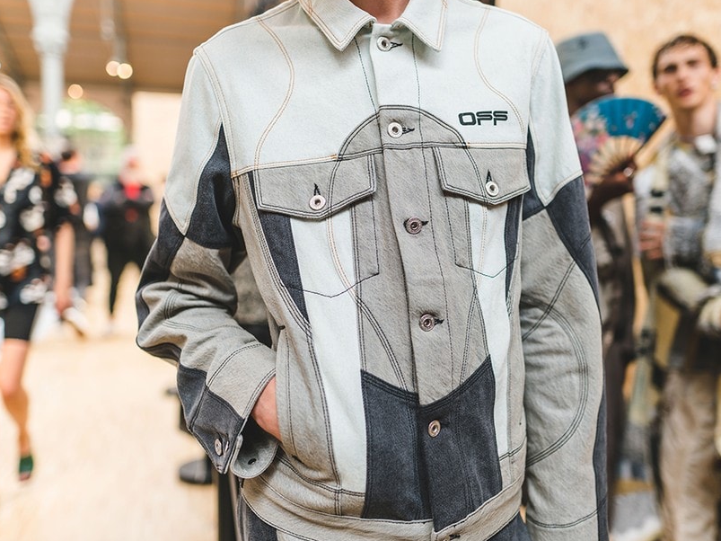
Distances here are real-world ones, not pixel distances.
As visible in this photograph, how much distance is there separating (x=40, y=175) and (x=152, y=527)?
1.70 meters

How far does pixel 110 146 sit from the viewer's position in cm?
1061

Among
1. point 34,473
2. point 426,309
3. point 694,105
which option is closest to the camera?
point 426,309

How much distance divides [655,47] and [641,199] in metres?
1.65

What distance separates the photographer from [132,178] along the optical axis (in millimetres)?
6473

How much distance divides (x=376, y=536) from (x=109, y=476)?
10.1ft

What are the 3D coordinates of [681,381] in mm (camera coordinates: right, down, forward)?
(1119, 386, 2212)

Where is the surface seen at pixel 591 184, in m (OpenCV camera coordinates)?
(0.70, -0.26, 1.93)

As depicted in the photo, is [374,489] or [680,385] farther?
[680,385]

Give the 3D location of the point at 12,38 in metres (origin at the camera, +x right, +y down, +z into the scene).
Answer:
(-2.72, -1.82, 5.23)

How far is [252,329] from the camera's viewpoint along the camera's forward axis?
3.19 ft

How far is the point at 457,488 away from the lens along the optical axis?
81cm

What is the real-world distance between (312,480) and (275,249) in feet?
0.97

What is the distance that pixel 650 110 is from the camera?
1.76 metres

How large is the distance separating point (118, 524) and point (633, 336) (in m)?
2.38

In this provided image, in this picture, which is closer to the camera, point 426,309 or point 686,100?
point 426,309

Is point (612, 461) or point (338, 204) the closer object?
point (338, 204)

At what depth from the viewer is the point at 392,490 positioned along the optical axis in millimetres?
808

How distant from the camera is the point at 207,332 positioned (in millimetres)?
903

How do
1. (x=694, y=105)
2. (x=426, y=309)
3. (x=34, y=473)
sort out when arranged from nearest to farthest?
1. (x=426, y=309)
2. (x=694, y=105)
3. (x=34, y=473)

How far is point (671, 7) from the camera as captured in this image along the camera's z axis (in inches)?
132

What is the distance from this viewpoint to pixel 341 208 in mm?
819

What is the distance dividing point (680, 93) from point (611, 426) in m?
1.22
